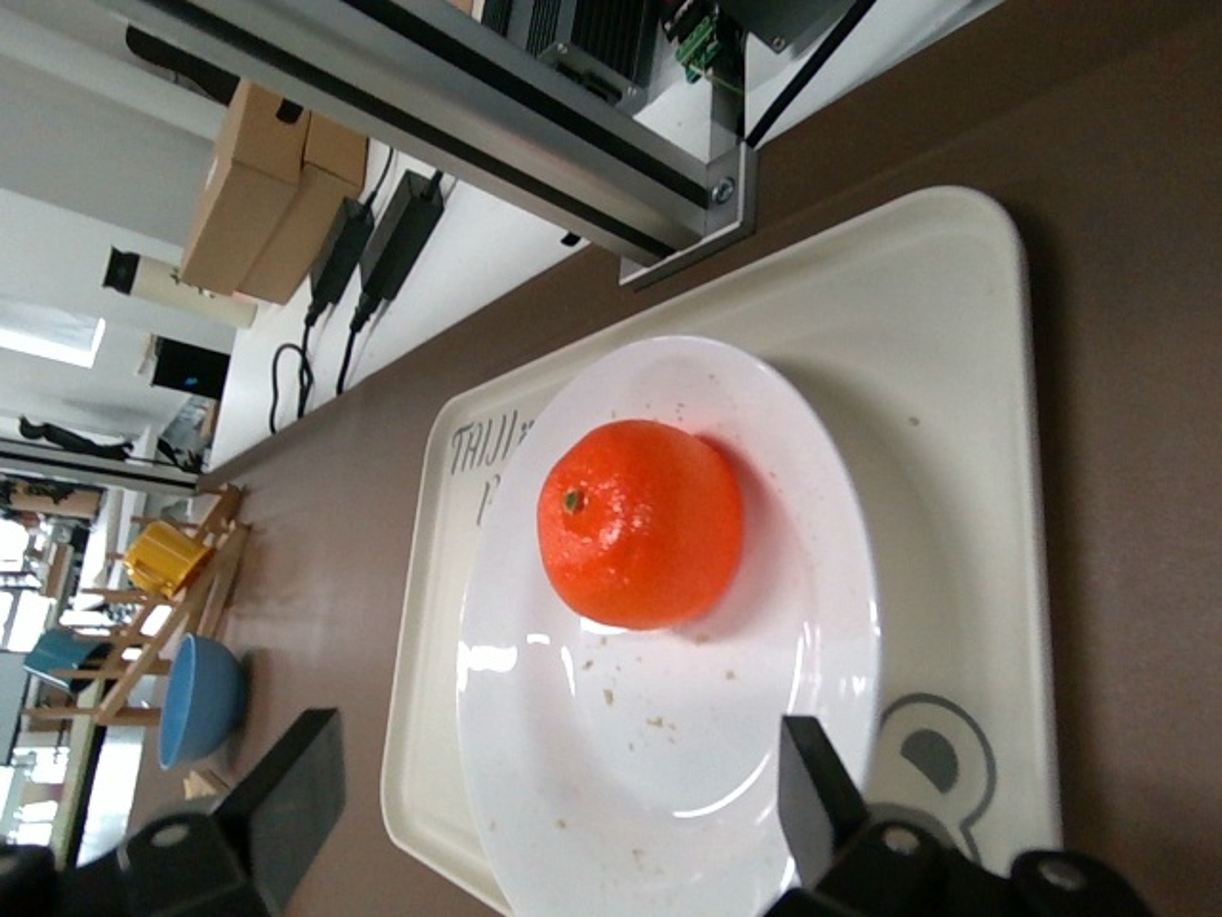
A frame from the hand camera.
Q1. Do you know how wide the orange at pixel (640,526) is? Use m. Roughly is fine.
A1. 0.07

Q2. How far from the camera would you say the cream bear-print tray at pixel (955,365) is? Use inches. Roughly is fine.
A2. 9

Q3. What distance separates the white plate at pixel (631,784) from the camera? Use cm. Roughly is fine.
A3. 29

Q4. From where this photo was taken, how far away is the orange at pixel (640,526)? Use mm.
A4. 239

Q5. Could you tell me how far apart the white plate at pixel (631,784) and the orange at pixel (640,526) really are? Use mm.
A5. 119

